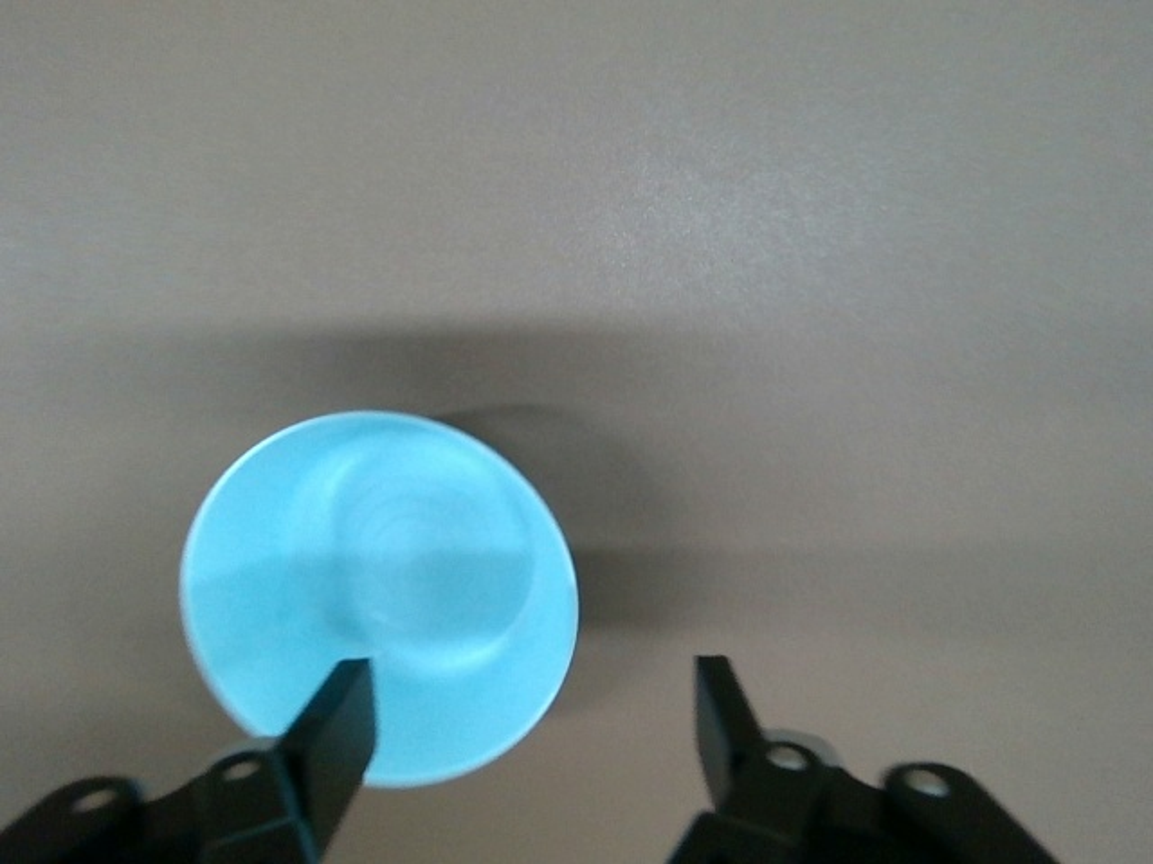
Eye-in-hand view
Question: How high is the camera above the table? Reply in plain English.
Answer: It's 24.0cm up.

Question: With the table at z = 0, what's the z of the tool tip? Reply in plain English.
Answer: The drop is 9.1cm.

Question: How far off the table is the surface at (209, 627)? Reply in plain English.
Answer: Its height is 3.9cm.

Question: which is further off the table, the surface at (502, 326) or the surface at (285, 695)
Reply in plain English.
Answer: It's the surface at (285, 695).

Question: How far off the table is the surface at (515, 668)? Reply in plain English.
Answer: It's 2.0cm up.

